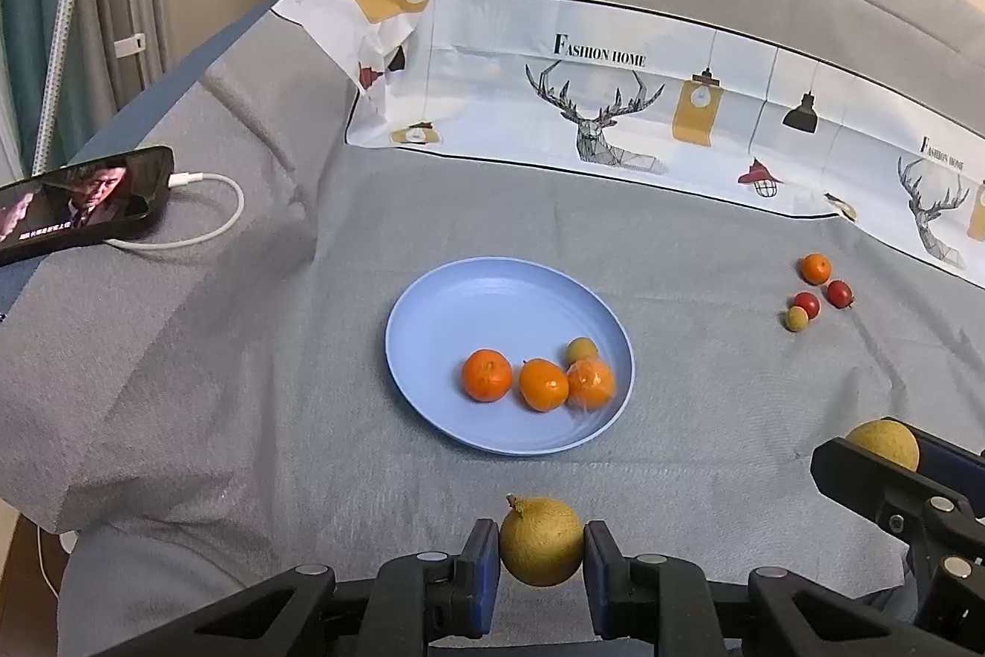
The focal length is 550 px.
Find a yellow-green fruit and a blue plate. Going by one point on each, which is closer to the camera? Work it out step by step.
Yellow-green fruit: pixel (541, 541), depth ≈ 13.6 cm
Blue plate: pixel (524, 310), depth ≈ 47.0 cm
Compare the depths: 13.6 < 47.0
Closer to the camera: yellow-green fruit
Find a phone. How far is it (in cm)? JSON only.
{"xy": [116, 196], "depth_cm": 23.8}
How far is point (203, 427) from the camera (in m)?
0.269
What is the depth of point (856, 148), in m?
0.707
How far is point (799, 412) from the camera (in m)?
0.479
